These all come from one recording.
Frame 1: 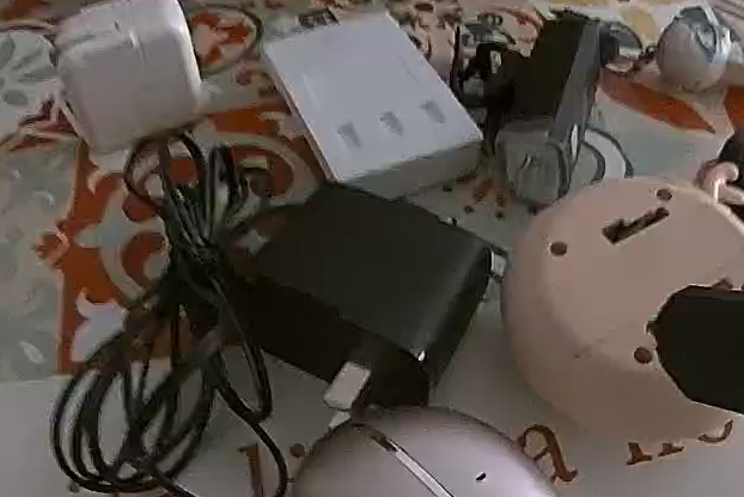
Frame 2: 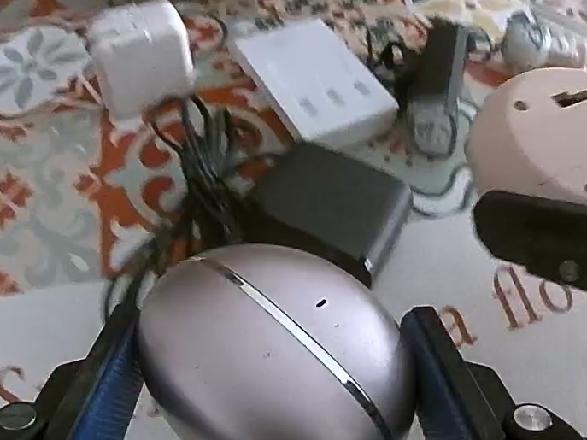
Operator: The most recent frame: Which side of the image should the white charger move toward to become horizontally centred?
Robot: right
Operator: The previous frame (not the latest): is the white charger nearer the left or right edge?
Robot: left
